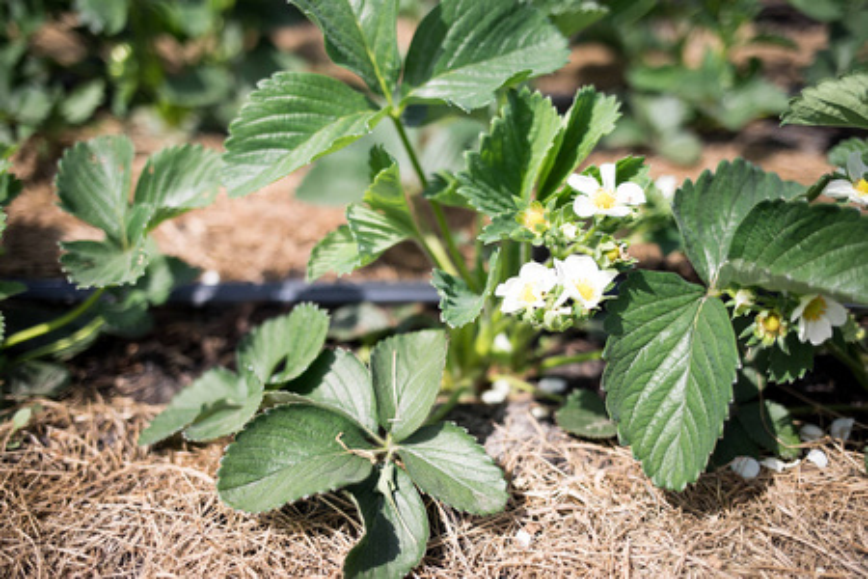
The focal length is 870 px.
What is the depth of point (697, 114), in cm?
56.0
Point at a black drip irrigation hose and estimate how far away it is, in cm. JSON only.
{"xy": [255, 292], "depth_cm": 44.1}
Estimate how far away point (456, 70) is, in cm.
34.6
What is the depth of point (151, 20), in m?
0.542
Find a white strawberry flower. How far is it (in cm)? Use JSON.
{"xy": [604, 193], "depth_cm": 30.5}
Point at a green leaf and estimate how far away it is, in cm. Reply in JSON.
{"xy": [668, 373], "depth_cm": 30.9}
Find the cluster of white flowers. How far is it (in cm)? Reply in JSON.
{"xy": [556, 286], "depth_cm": 29.8}
